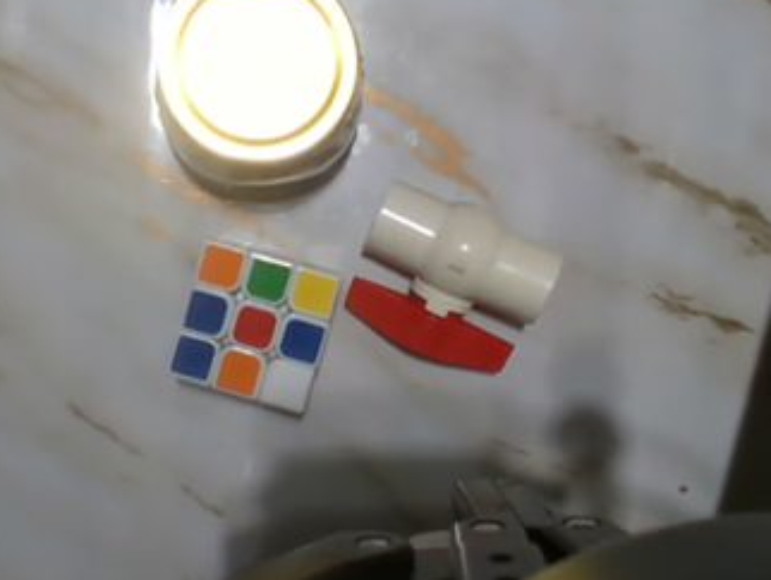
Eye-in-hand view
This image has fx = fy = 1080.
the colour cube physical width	54 mm.
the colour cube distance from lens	410 mm.
